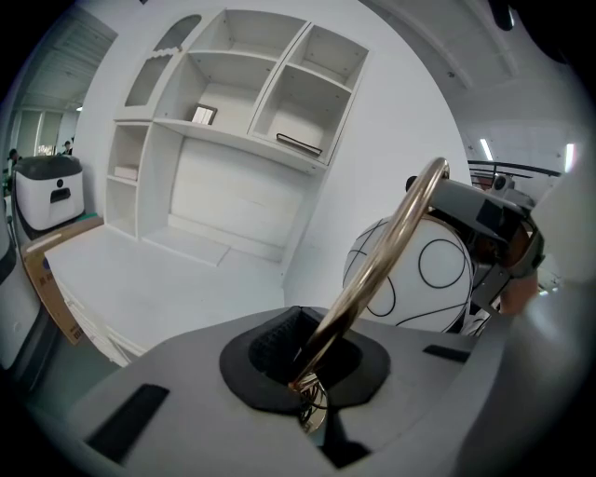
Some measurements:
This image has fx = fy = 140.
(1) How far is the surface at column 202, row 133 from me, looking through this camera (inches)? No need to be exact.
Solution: 16 inches or so.
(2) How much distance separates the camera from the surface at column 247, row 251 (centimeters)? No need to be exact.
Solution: About 74 centimeters from the camera.
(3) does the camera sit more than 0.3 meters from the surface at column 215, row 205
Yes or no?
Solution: yes
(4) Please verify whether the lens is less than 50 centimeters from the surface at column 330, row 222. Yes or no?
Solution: no
